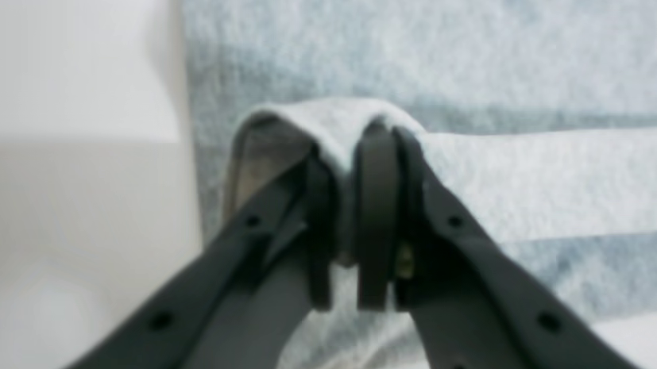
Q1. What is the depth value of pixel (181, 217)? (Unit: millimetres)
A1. Pixel (181, 217) sits about 175 mm away.

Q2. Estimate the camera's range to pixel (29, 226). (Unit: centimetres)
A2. Roughly 16.8 cm.

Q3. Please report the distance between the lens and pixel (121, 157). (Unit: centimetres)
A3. 17.3 cm or so.

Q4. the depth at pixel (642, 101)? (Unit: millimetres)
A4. It's about 210 mm away.

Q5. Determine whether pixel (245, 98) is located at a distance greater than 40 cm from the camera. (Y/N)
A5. N

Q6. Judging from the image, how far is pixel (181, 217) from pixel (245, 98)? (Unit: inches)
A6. Approximately 2.1 in.

